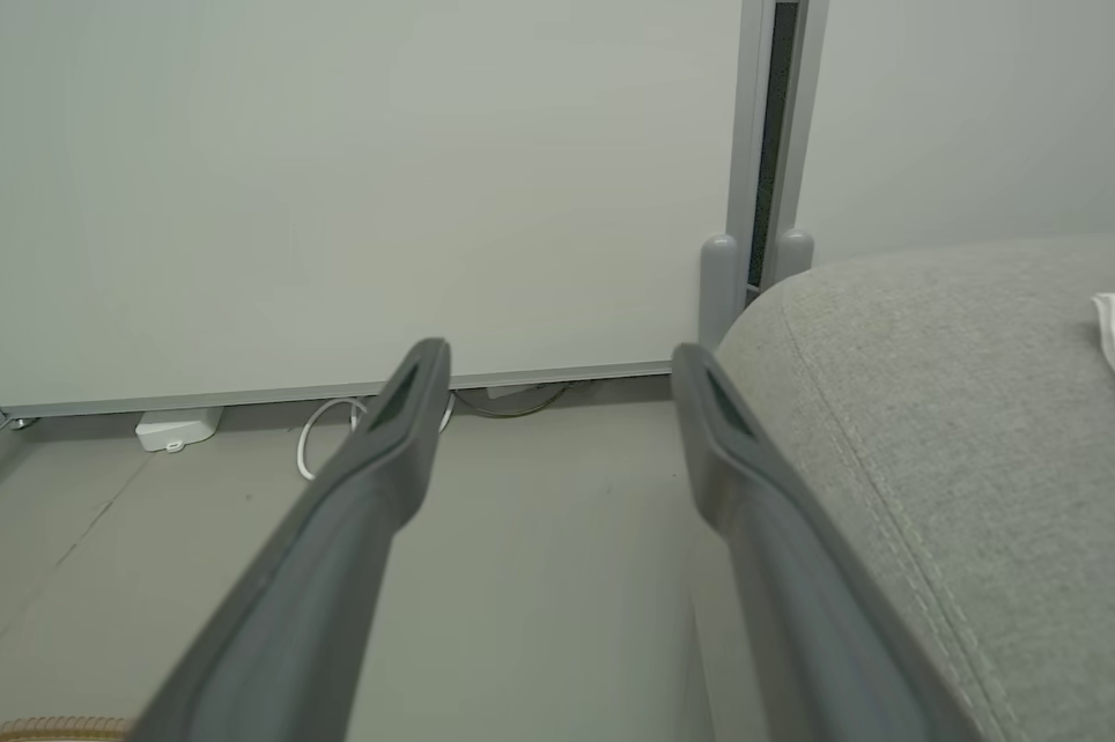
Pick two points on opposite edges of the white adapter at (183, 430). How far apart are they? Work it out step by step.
True size ≈ 10.0 cm
Edges: (137, 434), (216, 428)
Size in pixels = √((216 - 137)² + (434 - 428)²) = 79 px
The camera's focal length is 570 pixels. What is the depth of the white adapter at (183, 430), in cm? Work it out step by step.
Depth = focal length · true size / size in pixels = 570 · 10.0 / 79 = 72.2 cm
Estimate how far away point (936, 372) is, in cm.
22.7
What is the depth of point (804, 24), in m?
0.51
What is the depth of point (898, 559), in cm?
17.9
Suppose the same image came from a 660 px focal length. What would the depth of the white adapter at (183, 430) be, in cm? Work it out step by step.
Depth = focal length · true size / size in pixels = 660 · 10.0 / 79 = 83.5 cm
